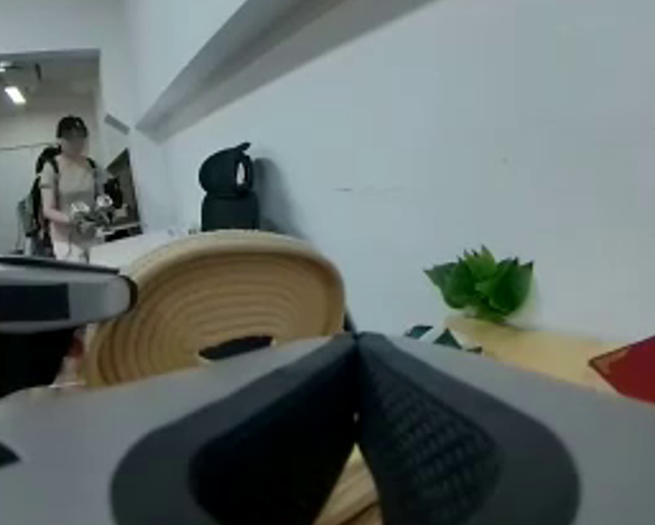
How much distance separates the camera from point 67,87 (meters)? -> 5.0
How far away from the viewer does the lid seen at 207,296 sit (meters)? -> 0.3
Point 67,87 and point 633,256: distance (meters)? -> 6.9
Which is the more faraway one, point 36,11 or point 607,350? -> point 36,11
